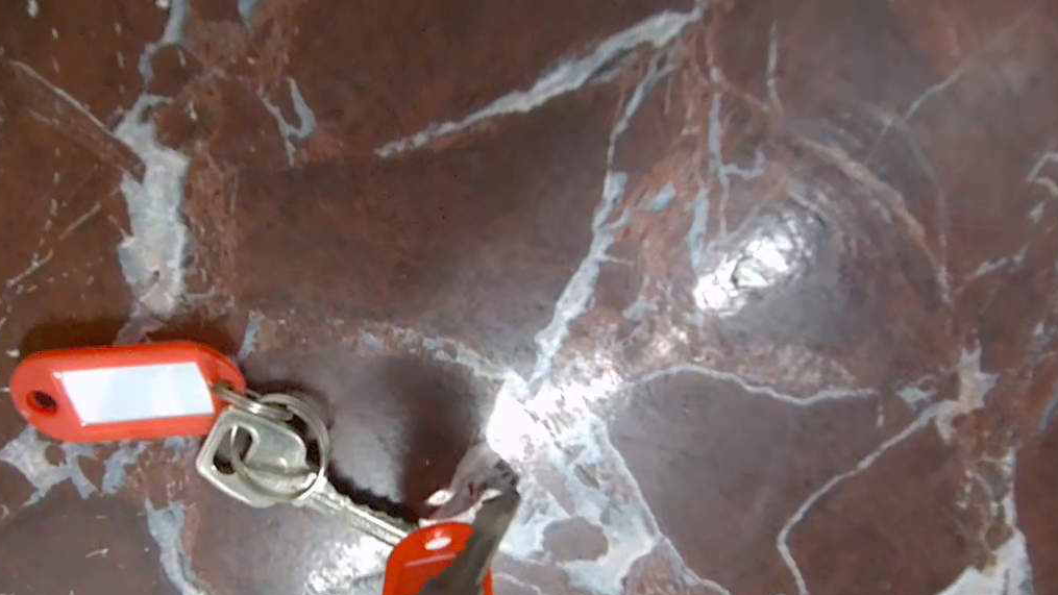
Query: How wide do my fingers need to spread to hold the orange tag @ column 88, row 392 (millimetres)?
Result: 20 millimetres
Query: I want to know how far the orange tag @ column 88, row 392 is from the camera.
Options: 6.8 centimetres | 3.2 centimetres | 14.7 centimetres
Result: 14.7 centimetres
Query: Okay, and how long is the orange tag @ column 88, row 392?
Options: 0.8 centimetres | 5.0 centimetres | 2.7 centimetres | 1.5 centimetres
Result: 5.0 centimetres
